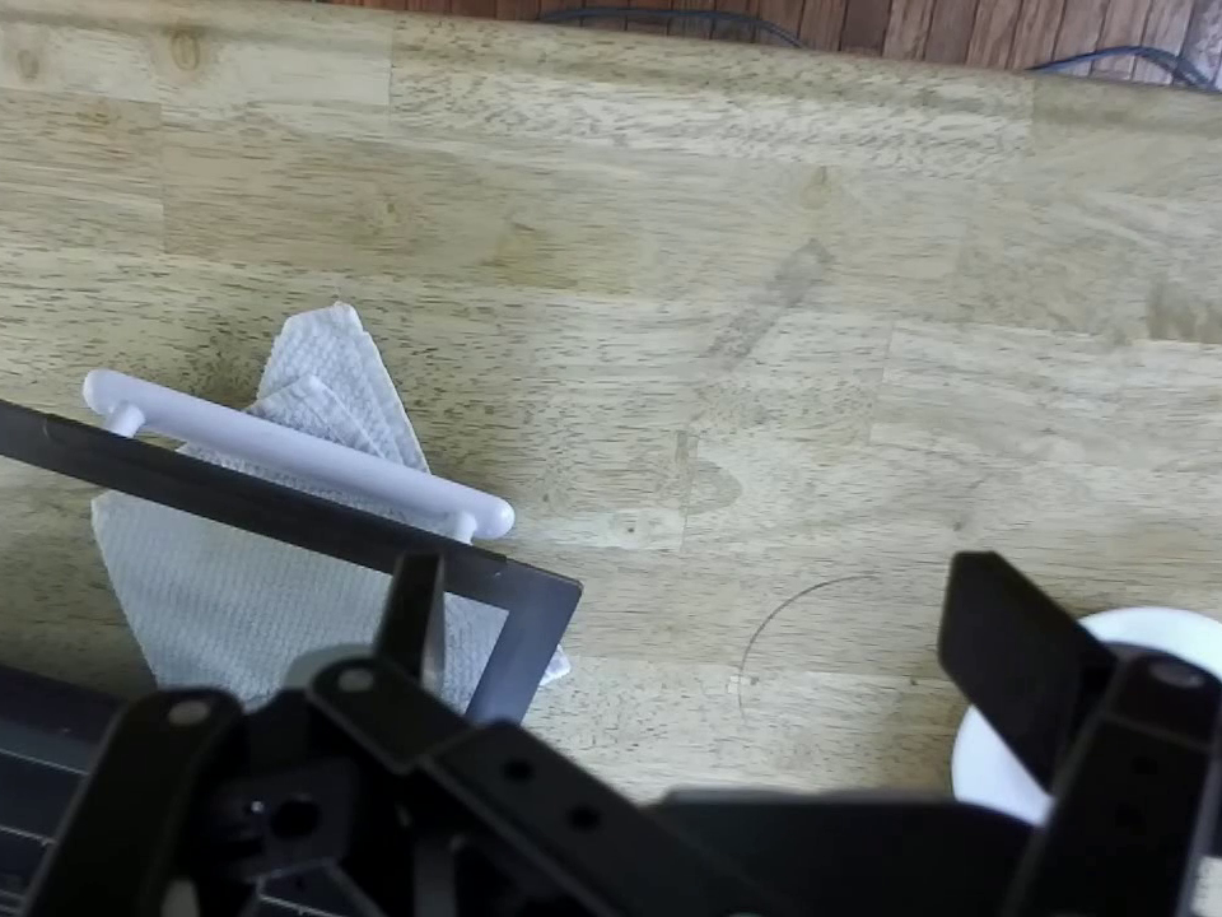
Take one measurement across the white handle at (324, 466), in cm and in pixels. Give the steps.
Real span ≈ 20.2 cm
Edges: (83, 391), (510, 525)
Span in the image = √((510 − 83)² + (525 − 391)²) = 448 px
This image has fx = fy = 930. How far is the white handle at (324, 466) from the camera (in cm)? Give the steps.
Distance = focal length × real span / span in the image = 930 × 20.2 / 448 = 41.9 cm
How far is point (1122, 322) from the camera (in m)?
0.440
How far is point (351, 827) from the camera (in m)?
0.116
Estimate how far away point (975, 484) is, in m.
0.468
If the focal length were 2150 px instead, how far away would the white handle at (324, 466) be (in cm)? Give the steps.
Distance = focal length × real span / span in the image = 2150 × 20.2 / 448 = 96.9 cm
